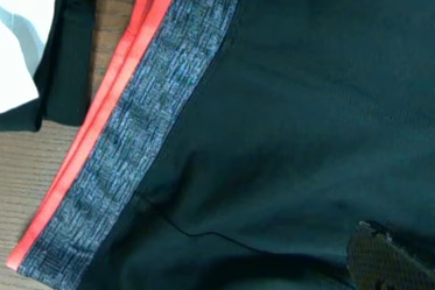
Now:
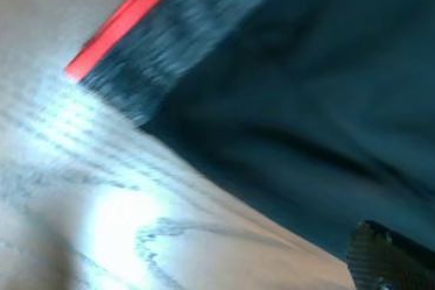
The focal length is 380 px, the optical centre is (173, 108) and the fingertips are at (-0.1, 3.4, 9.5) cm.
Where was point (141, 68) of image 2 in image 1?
[64, 249]
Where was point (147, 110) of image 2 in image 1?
[73, 284]
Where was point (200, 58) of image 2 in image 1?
[108, 230]
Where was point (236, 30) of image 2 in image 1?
[130, 202]
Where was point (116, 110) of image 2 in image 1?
[48, 287]
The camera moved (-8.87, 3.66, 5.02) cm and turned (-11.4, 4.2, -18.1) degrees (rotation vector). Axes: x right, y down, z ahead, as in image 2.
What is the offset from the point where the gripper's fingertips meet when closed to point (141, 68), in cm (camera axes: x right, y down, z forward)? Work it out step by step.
In image 1: (64, 249)
Lens distortion: small
Corrected for the turn = (64, 249) rotated by (11.4, -4.2, 18.1) degrees = (12, 128)
Parallax in x = 12 - 141 = -129 px
Pixels from centre = 12 - 173 = -161 px
Depth = (focal length · move right - pixels from centre · move ahead) / parallax = (380 · (-8.87) - (-161) · 5.02) / (-129) = (-3370.6 - (-808.22)) / (-129) = -2562.38 / (-129) = 19.9 cm
Right of the camera = (x - centre x) · depth / focal length = (141 - 173) · 19.9 / 380 = -1.7 cm
Down from the camera = (y - centre y) · depth / focal length = (68 - 108) · 19.9 / 380 = -2.1 cm
From the fingertips = (right, down, depth) - fingertips = (-1.7, -2.1, 19.9) - (-0.1, 3.4, 9.5) = (-1.6, -5.5, 10.4) cm
Between the fingers? no
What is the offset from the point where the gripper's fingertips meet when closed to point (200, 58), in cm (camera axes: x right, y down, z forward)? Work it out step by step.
In image 1: (108, 230)
Lens distortion: small
Corrected for the turn = (108, 230) rotated by (11.4, -4.2, 18.1) degrees = (60, 124)
Parallax in x = 60 - 200 = -140 px
Pixels from centre = 60 - 173 = -113 px
Depth = (focal length · move right - pixels from centre · move ahead) / parallax = (380 · (-8.87) - (-113) · 5.02) / (-140) = (-3370.6 - (-567.26)) / (-140) = -2803.34 / (-140) = 20.0 cm
Right of the camera = (x - centre x) · depth / focal length = (200 - 173) · 20.0 / 380 = 1.4 cm
Down from the camera = (y - centre y) · depth / focal length = (58 - 108) · 20.0 / 380 = -2.6 cm
From the fingertips = (right, down, depth) - fingertips = (1.4, -2.6, 20.0) - (-0.1, 3.4, 9.5) = (1.5, -6.0, 10.5) cm
Between the fingers? no
